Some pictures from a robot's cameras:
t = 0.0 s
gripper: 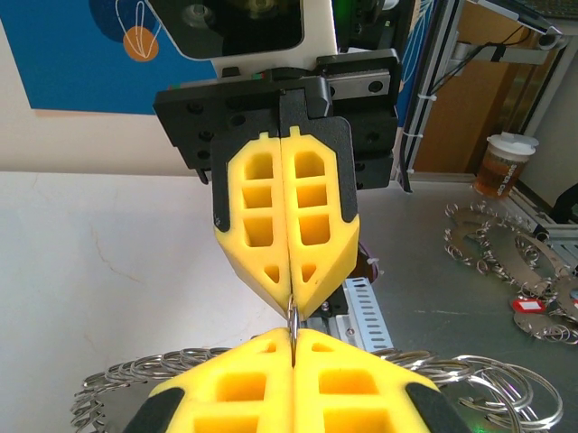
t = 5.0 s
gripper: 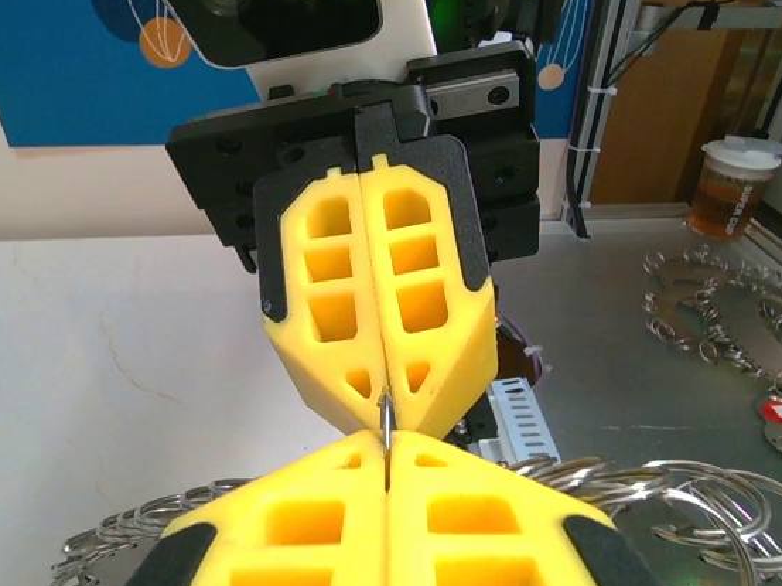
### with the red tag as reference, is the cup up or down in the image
Up.

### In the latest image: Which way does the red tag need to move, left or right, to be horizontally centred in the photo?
Left.

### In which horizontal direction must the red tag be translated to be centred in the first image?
Left.

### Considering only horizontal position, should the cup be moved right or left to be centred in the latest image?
Left.

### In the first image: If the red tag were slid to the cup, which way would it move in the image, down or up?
Up.

